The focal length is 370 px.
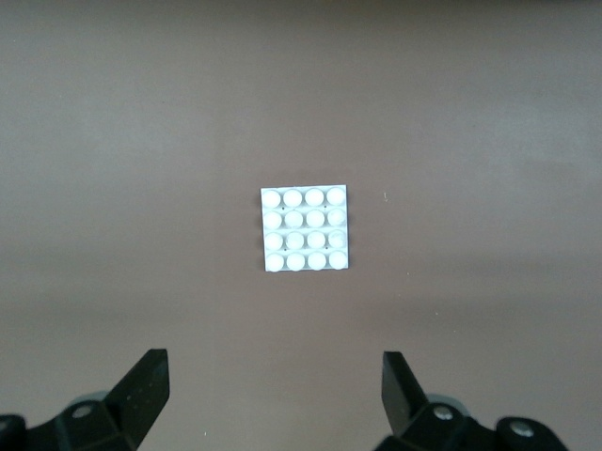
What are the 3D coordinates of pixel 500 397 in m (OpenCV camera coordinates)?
(0.320, 0.278, 0.585)

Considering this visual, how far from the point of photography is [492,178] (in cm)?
54.4

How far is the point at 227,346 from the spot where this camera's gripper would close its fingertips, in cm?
45.4

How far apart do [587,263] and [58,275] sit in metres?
0.828

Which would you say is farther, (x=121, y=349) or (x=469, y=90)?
(x=121, y=349)

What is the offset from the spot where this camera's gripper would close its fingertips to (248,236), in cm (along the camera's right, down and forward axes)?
(-7.3, -4.5, 39.8)

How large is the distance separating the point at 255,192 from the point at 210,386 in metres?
0.326

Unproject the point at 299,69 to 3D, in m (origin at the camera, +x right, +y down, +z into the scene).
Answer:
(-0.006, -0.230, 0.530)

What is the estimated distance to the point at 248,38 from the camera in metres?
0.526

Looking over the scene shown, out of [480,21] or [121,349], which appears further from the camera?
[121,349]

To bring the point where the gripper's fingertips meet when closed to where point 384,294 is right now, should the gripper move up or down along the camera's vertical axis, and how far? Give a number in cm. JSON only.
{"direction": "down", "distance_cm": 4.6}

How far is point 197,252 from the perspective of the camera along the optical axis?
1.858 ft

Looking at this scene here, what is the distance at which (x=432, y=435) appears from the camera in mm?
100

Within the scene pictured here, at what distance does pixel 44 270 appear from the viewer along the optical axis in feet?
1.882

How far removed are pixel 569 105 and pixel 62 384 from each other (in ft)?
2.969

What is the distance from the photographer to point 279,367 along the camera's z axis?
58.6cm

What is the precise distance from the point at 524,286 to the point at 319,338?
331 millimetres

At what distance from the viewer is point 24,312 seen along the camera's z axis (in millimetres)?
582

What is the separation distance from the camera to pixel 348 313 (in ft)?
1.882

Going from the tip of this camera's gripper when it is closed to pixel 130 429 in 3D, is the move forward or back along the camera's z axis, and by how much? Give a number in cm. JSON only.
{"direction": "back", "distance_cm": 4.0}

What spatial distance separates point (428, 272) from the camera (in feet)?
1.847

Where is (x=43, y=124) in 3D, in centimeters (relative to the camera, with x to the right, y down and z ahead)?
(-39.4, -15.6, 54.7)

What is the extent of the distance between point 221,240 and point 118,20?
0.355 metres

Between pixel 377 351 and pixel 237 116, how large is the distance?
42.5 cm
